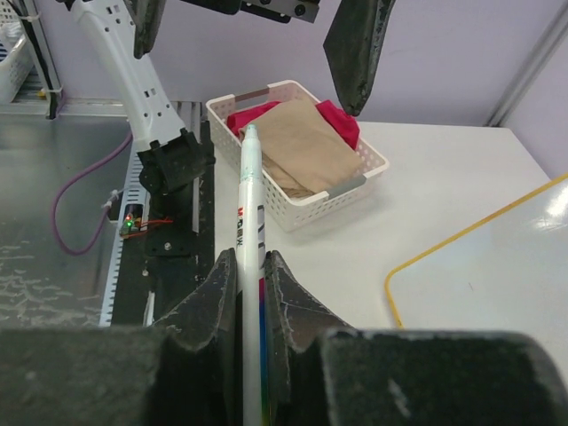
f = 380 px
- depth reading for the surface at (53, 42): 0.70 m
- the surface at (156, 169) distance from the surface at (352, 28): 0.40 m
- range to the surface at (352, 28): 0.17 m
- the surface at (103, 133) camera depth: 0.73 m
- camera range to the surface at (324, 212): 0.66 m
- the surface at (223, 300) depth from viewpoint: 0.09 m
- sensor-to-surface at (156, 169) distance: 0.51 m
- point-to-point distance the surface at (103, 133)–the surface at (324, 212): 0.45 m
